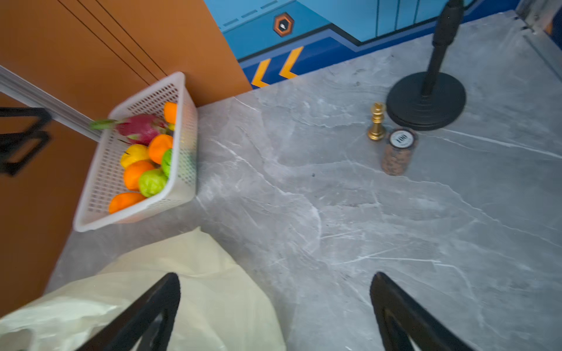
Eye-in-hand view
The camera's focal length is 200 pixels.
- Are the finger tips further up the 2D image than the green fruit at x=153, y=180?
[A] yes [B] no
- B
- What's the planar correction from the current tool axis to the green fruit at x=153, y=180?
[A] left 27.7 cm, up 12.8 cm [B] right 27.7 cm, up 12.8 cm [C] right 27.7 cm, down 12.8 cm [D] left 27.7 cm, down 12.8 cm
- D
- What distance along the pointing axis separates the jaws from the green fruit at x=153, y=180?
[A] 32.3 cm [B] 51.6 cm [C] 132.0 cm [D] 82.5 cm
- A
